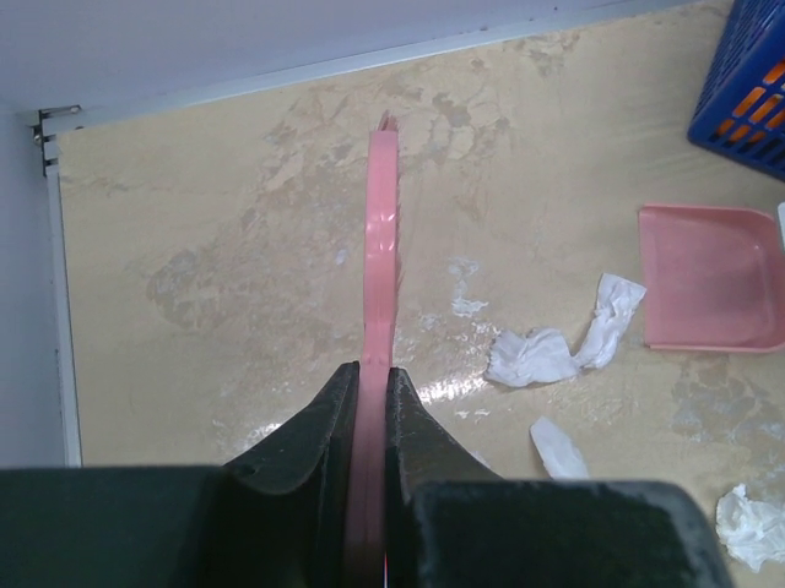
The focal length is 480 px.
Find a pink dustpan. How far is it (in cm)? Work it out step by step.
Position in the image: (713, 260)
Edges: (712, 207), (712, 349)
Apparent size = 349 - 207 = 142 px
Physical size ≈ 13.9 cm
Distance = focal length · physical size / apparent size = 480 · 13.9 / 142 = 47.0 cm
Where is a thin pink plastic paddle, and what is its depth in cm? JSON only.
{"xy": [363, 532], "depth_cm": 9.9}
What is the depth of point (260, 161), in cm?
47.5
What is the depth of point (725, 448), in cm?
40.4
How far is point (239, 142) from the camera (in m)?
0.481
